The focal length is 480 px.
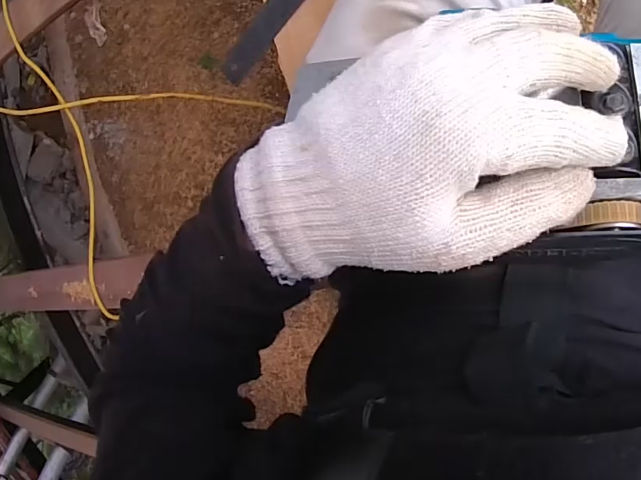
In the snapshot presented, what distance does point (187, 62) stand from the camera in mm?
1672

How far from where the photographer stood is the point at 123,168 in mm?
1997

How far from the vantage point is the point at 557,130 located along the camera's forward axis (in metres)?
0.161

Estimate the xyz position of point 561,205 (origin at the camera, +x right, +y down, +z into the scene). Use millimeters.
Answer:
(96, -13, 174)

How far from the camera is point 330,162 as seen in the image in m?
0.184

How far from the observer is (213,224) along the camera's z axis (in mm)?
216

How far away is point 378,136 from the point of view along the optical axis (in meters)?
0.172

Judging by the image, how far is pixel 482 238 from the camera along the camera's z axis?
178 millimetres

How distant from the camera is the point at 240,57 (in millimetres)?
516

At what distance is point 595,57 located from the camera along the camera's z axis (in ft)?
0.566
